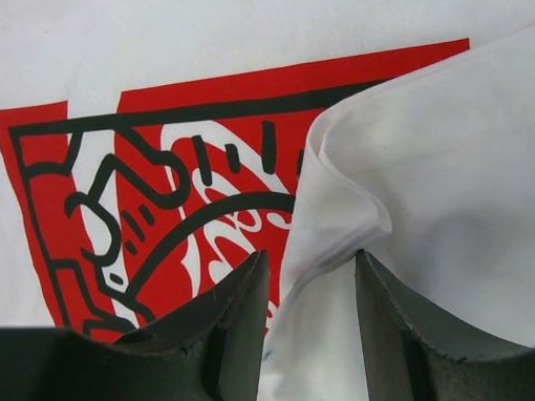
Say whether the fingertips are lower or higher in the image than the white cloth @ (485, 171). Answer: Lower.
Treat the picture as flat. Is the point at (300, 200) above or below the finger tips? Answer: Above.
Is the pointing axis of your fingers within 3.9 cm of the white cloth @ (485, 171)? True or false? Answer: False.
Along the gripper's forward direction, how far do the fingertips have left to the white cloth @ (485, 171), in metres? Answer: 0.017 m.
